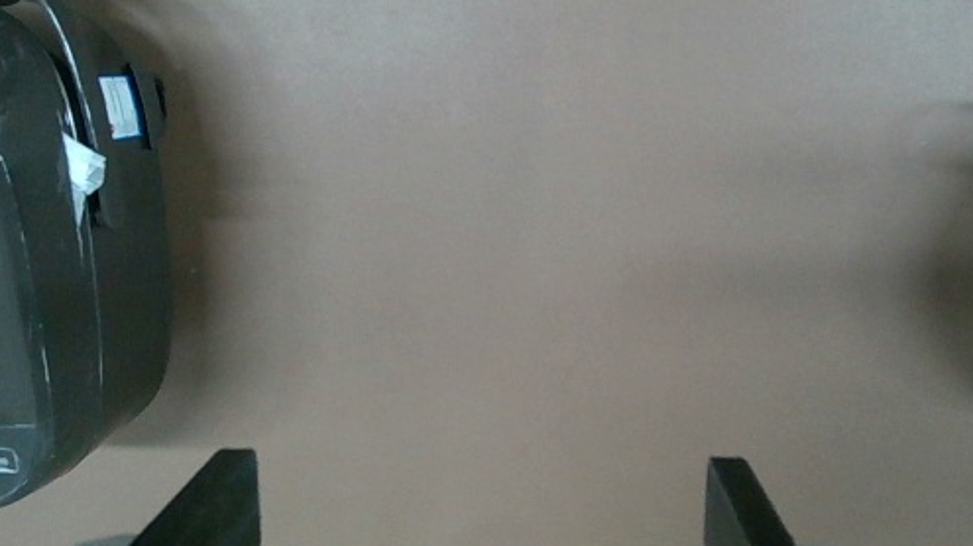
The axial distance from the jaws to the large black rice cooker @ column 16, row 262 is 0.304 metres.
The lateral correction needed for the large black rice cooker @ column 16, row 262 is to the left.
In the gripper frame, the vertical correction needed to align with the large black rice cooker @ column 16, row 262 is 0.004 metres up.
